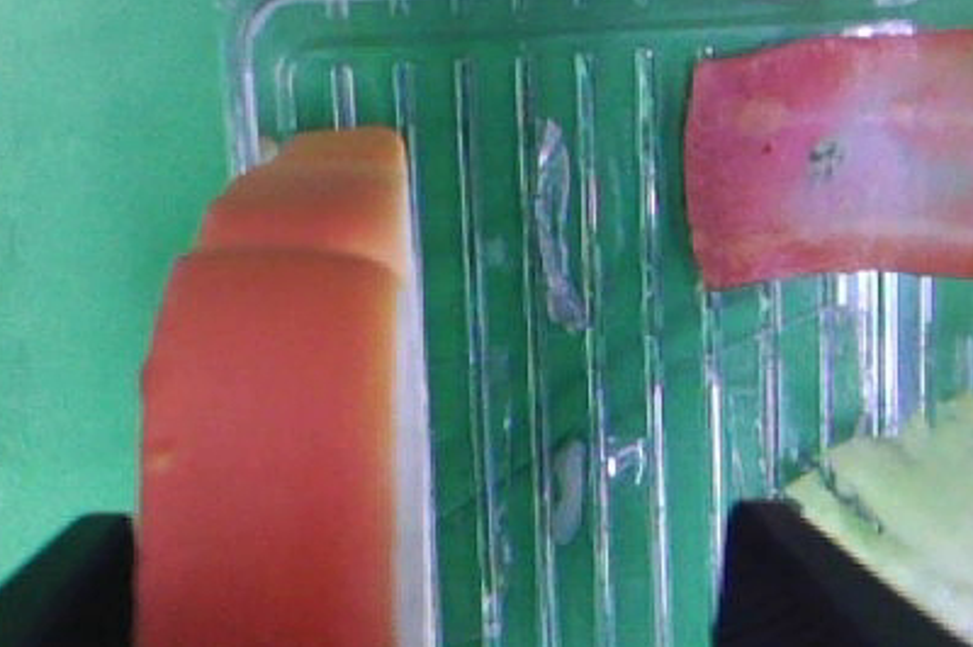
the bread slice at column 273, row 550 depth (from camera)	9 centimeters
lateral gap from the fingertips to the bread slice at column 273, row 550	1 centimeter left
wrist-cam vertical offset from the gripper axis to the bread slice at column 273, row 550	2 centimeters up
